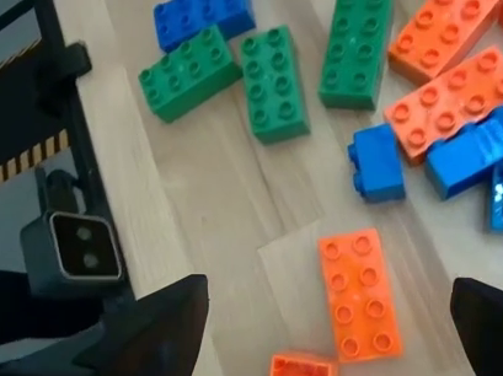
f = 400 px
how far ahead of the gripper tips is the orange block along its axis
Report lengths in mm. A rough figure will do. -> Roughly 79mm
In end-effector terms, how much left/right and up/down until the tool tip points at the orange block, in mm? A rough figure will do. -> Right: 20mm / down: 48mm
